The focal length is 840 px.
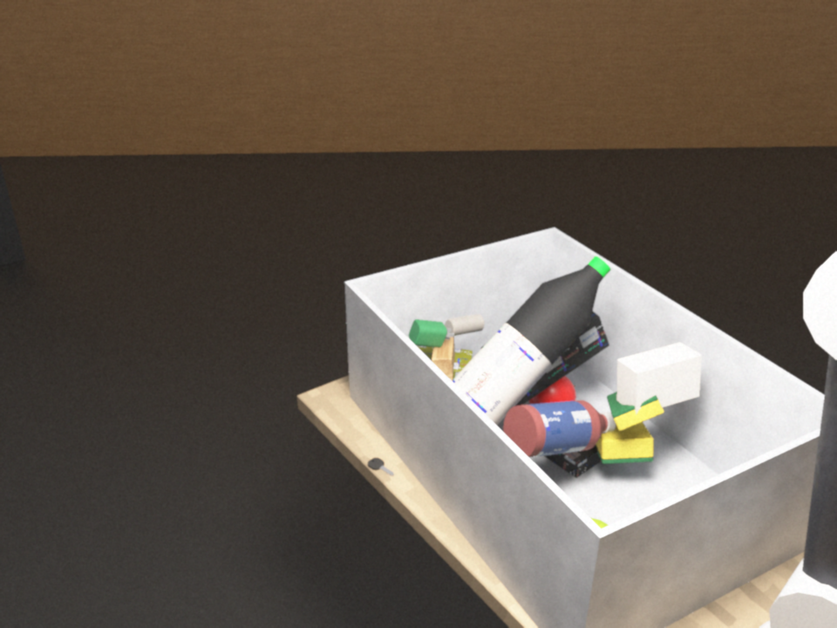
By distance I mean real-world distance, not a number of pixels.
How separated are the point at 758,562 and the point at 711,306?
2.295 m

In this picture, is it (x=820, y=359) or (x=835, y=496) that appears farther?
(x=820, y=359)

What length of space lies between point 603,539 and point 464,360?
51.8 centimetres

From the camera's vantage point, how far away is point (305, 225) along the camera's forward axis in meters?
3.815

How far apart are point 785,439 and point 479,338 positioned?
1.776 ft

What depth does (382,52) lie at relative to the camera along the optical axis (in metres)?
4.345

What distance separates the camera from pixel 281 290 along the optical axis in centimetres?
331.2

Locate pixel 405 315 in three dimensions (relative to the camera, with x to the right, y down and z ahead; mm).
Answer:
(-21, 2, 1372)

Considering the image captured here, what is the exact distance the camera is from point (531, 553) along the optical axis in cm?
98.2

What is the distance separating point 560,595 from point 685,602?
0.581 feet

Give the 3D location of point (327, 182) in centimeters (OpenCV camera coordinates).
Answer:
(-45.9, -66.1, 424.2)

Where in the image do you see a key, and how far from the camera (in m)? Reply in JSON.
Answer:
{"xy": [379, 465], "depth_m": 1.256}

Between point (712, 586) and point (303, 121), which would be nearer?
point (712, 586)

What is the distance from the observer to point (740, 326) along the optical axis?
10.177 feet

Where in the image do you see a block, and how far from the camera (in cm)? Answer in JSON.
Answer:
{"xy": [445, 358], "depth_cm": 124.7}

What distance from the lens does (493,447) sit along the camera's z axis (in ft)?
3.278

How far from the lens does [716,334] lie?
117.6 centimetres

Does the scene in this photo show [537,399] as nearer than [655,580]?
No

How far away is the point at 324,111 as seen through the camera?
176.70 inches
